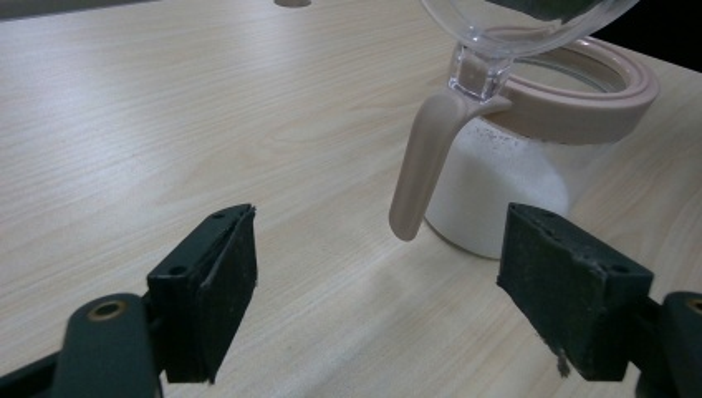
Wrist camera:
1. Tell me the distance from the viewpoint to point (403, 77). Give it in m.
Looks like 0.34 metres.
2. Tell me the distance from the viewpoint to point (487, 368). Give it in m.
Looks like 0.15 metres.
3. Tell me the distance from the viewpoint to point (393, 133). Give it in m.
Looks like 0.27 metres.
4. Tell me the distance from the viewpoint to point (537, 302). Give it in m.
Looks like 0.08 metres.
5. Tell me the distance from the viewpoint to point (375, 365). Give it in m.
Looks like 0.15 metres.
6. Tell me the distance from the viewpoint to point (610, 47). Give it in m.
Looks like 0.16 metres.
